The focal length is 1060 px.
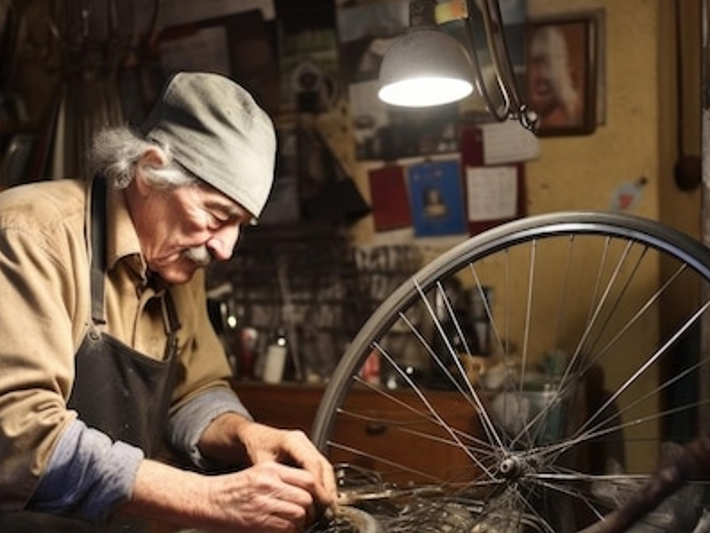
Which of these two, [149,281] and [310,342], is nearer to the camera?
[149,281]

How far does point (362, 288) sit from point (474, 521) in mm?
1675

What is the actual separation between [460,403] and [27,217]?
143cm

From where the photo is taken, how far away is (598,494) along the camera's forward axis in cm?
192

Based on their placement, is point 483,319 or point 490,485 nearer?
point 490,485

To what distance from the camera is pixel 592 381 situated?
3.02m

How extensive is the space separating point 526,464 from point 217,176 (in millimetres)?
739

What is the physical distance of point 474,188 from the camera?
3.24 metres

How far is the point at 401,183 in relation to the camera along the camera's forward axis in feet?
11.0

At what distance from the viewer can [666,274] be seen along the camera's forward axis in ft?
9.90

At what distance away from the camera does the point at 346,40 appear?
3.44 meters

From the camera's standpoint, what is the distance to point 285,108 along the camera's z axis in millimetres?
3529

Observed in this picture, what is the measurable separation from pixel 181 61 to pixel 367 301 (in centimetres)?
109

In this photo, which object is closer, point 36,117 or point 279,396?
point 279,396

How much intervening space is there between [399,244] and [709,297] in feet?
4.75

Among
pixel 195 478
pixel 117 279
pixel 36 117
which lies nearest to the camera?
pixel 195 478

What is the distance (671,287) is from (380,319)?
134 centimetres

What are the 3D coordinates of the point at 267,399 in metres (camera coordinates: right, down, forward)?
(-0.27, 0.40, 3.19)

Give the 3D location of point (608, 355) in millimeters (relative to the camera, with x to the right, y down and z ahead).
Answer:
(731, 256, 3055)

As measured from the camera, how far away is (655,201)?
3017 mm

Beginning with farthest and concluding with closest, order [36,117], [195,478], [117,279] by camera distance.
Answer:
[36,117] → [117,279] → [195,478]

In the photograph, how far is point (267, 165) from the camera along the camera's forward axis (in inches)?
77.3

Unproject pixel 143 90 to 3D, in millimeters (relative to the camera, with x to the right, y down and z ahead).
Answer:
(-739, -616, 3698)
